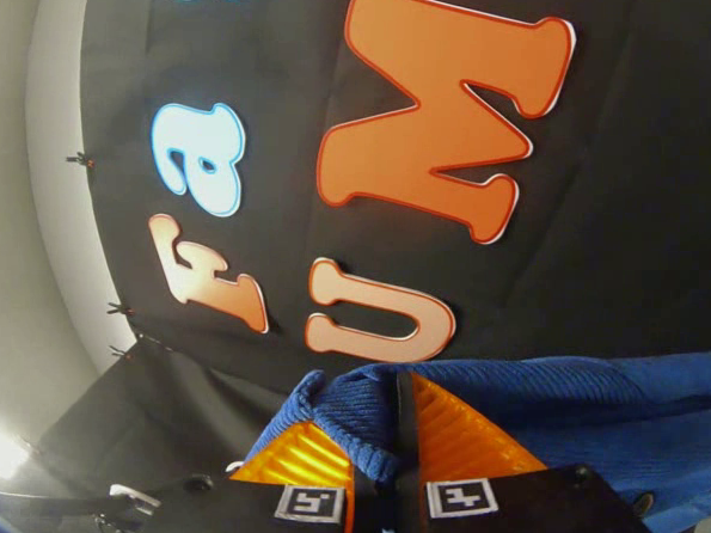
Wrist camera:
**What's the depth to the surface at [104, 231], in cm?**
90.9 centimetres

**Which one is farther, camera-wise: the surface at [513, 238] or the surface at [454, 325]?**
the surface at [454, 325]

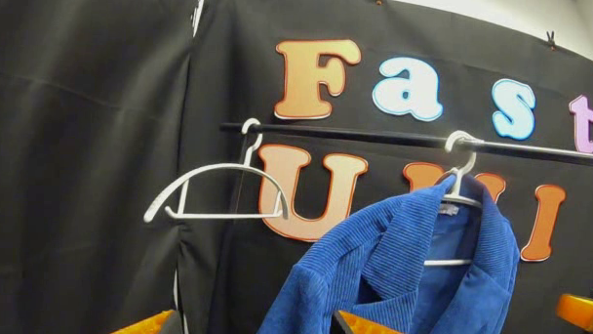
**What's the depth to the surface at [363, 126], in cm?**
94.8 centimetres

**Which one is farther, camera-wise: the surface at [106, 38] or the surface at [179, 30]?**
the surface at [179, 30]

